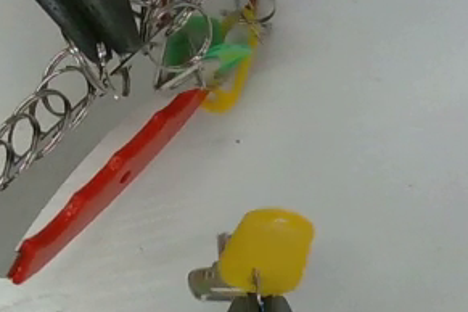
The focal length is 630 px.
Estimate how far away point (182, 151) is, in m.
0.279
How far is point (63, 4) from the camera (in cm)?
15.5
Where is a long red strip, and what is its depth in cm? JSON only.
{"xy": [89, 201], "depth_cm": 23.3}
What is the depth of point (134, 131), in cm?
26.3
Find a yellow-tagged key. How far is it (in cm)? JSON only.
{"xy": [267, 246], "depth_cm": 15.8}
